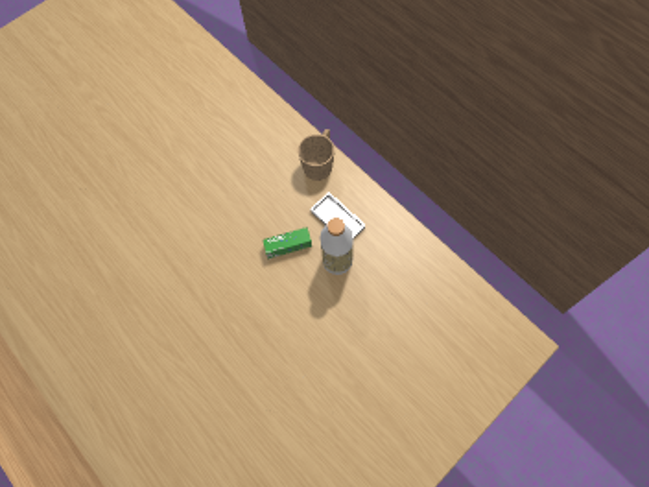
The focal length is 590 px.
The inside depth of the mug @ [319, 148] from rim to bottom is 71 millimetres.
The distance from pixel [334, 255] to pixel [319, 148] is 283 millimetres.
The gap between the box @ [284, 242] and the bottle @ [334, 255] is 29 millimetres.
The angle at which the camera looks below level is 69 degrees.
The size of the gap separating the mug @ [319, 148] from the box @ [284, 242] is 117 millimetres.
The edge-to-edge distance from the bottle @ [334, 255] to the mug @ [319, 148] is 146 millimetres.
